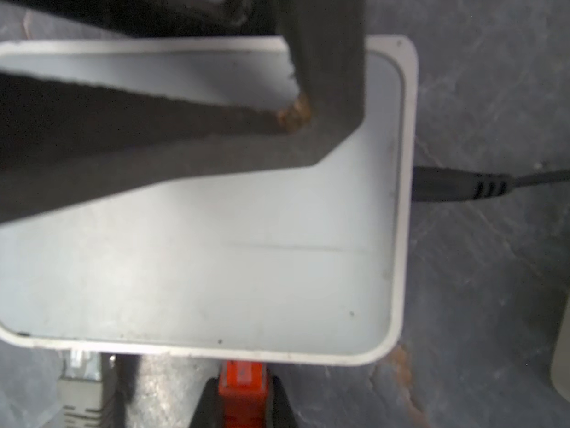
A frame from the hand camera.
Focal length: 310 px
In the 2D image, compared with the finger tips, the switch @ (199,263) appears higher.
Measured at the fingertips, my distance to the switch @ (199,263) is 0.046m.
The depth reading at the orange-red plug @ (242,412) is 0.081m.
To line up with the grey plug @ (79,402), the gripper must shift left.
